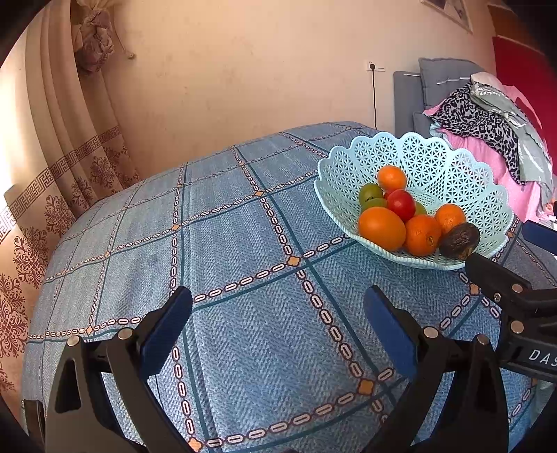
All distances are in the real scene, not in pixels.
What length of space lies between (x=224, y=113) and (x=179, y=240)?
3.159 ft

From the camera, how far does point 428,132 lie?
1.04 metres

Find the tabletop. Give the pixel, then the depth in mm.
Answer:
[216, 244], 240 mm

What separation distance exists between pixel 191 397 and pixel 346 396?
0.11 metres

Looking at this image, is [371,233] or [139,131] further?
[139,131]

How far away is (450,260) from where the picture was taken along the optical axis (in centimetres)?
13.4

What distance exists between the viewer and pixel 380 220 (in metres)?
0.16

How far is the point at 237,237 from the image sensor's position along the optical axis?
0.24 meters

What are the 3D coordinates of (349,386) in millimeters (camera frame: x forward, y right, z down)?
(108, 49, 106)

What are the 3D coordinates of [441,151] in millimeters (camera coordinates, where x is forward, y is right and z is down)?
(207, 220, -102)

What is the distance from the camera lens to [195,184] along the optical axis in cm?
36.0

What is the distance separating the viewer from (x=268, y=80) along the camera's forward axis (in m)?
0.94

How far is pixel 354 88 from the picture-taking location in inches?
41.83

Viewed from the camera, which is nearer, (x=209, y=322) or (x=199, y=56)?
(x=209, y=322)

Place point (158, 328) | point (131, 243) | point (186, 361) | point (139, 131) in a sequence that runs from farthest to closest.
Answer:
1. point (139, 131)
2. point (131, 243)
3. point (186, 361)
4. point (158, 328)

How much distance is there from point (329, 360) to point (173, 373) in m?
0.12

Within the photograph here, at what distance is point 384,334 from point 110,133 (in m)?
1.22

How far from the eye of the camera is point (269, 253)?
0.21 m
